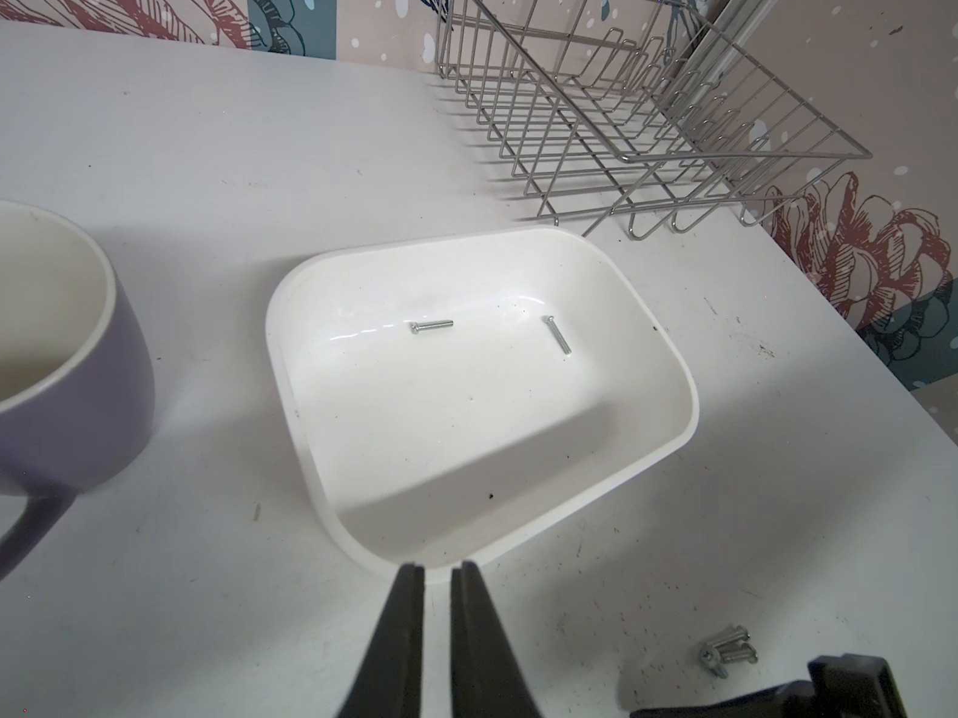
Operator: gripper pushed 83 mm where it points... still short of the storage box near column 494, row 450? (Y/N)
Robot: Y.
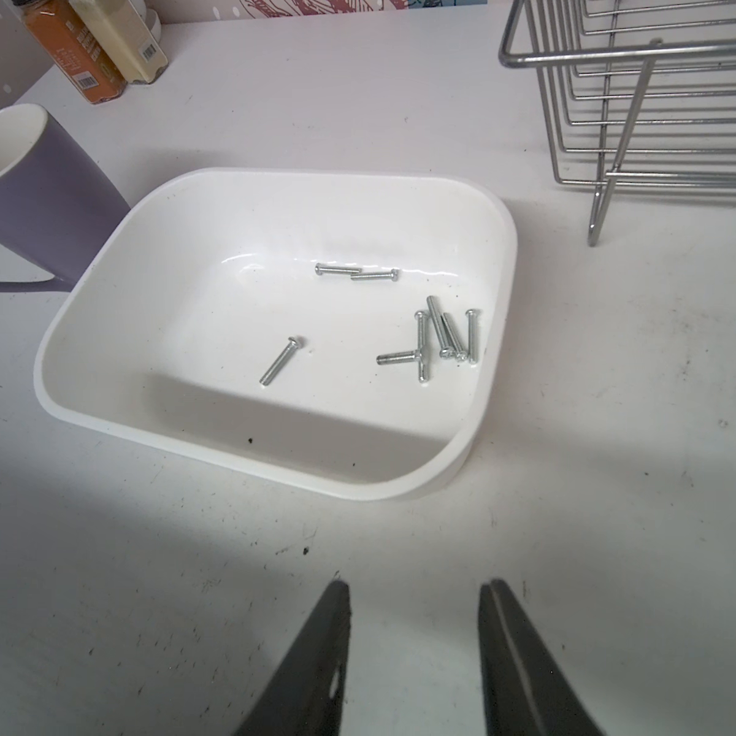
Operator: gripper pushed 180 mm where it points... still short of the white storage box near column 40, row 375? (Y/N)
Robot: N.
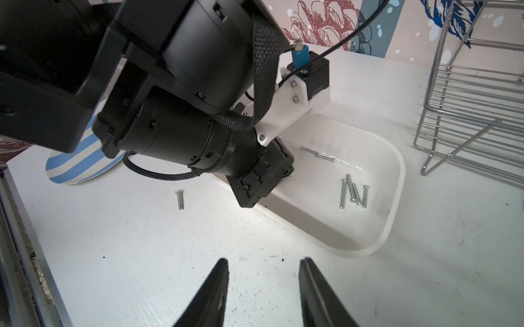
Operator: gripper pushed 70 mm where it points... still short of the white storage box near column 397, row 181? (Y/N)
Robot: Y.
